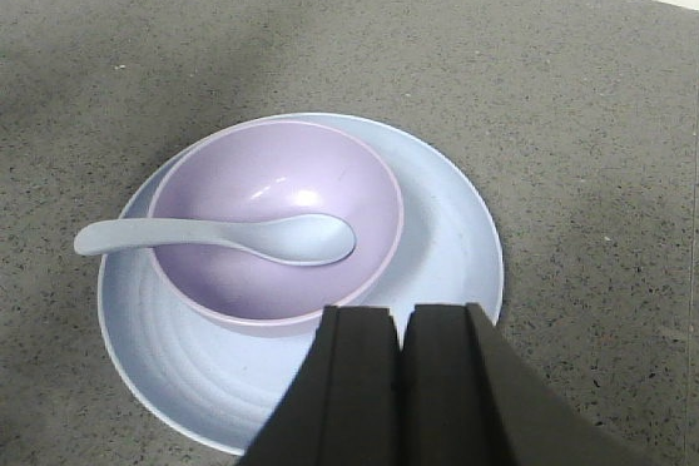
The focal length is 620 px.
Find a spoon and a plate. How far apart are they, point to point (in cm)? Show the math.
Spoon: at (307, 239), depth ~ 37.6 cm
Plate: at (213, 381), depth ~ 32.4 cm
Offset in the image plane ~ 8.0 cm
Depth offset = 37.6 - 32.4 = 5.2 cm
Total distance = sqrt(offset in the image plane**2 + depth offset**2) = sqrt(8.0**2 + 5.2**2) = 9.5 cm
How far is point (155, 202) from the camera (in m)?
0.331
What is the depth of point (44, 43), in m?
0.494
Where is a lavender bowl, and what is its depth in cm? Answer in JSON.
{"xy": [266, 168], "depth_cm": 38.2}
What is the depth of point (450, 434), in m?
0.083
